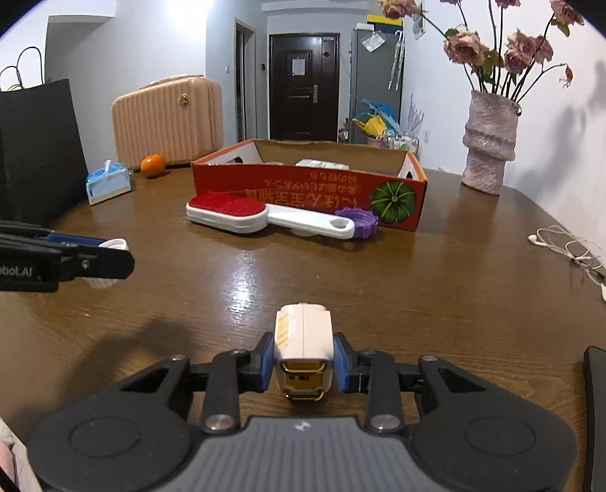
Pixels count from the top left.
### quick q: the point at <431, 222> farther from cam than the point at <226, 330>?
Yes.

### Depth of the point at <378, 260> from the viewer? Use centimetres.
29.5 centimetres.

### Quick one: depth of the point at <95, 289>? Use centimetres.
24.5 centimetres.

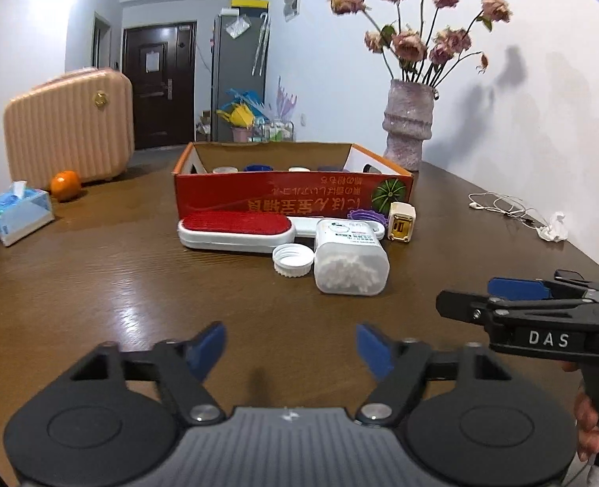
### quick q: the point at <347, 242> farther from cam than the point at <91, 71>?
No.

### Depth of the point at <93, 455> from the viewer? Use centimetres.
3.4 centimetres.

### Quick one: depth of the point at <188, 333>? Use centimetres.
21.0 centimetres.

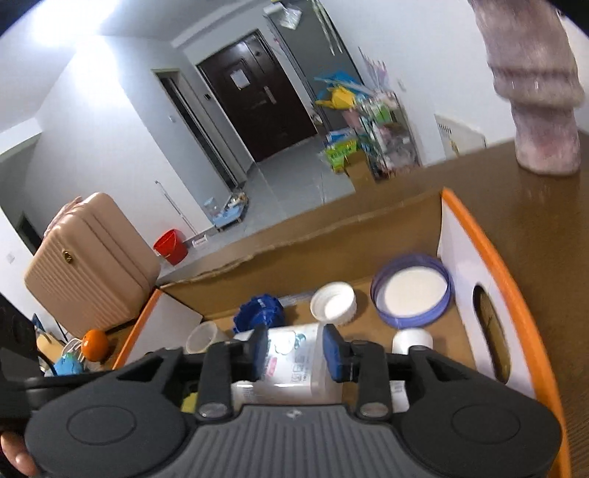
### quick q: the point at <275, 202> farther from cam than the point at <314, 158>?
No.

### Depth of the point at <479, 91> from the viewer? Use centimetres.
57.9 centimetres.

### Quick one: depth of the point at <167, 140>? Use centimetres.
242.9 centimetres.

